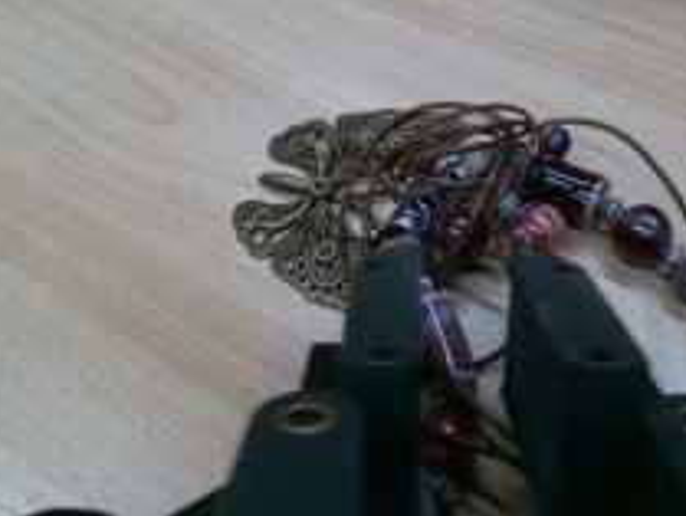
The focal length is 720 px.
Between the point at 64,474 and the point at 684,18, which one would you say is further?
the point at 684,18

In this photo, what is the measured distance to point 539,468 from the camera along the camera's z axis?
7.9cm

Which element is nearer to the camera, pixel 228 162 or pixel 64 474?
pixel 64 474

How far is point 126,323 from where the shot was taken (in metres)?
0.131

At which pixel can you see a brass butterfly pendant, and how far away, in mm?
(310, 211), 137 mm

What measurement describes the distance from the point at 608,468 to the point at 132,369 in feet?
0.274

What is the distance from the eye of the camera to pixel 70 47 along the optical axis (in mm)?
171

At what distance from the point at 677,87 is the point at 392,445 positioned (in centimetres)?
10.7

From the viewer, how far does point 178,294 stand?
0.435 feet

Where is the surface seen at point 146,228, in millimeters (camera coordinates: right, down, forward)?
(-37, -6, 141)

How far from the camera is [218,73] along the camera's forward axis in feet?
0.525

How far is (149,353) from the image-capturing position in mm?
127

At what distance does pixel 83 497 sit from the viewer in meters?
0.116

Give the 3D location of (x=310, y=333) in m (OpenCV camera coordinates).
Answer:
(-0.005, 0.013, 0.125)

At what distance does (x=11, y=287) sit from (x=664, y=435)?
11.9 centimetres

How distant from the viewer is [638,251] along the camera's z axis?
0.118 m

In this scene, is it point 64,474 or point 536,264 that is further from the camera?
point 64,474

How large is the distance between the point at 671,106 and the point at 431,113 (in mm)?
48
